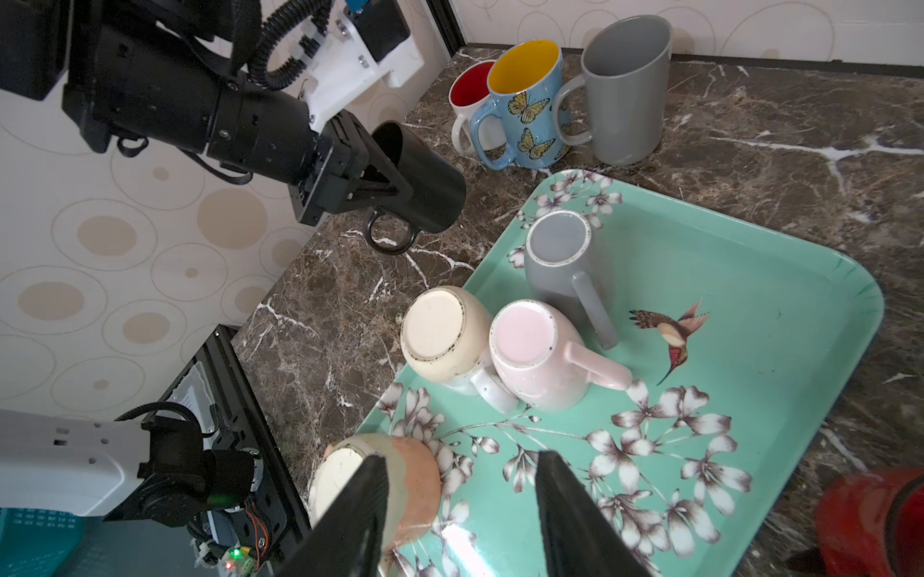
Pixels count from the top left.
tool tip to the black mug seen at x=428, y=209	11.0 inches
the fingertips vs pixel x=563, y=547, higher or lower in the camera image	higher
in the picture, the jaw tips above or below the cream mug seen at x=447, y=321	below
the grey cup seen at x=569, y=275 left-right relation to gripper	right
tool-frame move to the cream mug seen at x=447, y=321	0.5 inches left, then 2.7 inches down, then 7.2 inches forward
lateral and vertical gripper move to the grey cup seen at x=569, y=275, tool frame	3.4 inches right, then 0.8 inches down
